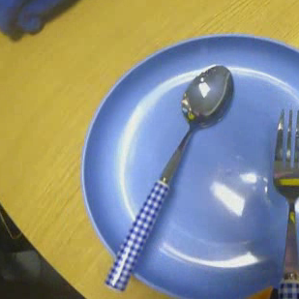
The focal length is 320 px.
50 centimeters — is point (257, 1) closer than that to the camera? Yes.
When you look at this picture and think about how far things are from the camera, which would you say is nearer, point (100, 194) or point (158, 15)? Point (100, 194).
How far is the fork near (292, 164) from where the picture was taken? 17.9 centimeters.
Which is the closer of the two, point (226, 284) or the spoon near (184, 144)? Point (226, 284).
